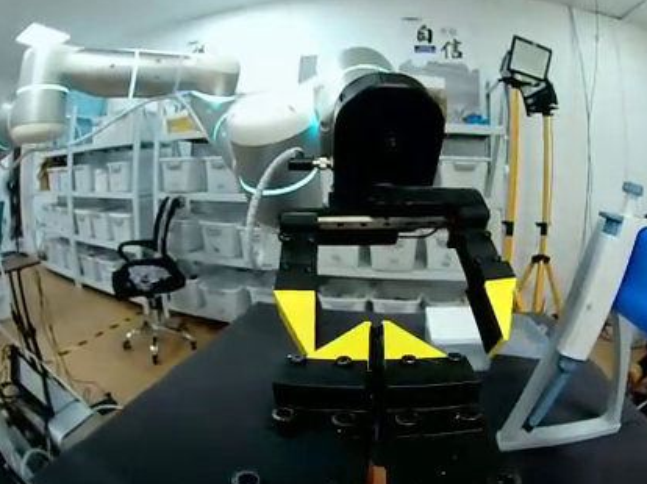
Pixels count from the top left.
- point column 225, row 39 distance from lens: 8.0 ft
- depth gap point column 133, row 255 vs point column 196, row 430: 6.5 ft
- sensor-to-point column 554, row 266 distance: 6.6 ft
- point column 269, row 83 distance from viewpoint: 7.8 ft
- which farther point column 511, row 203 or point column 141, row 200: Point column 141, row 200
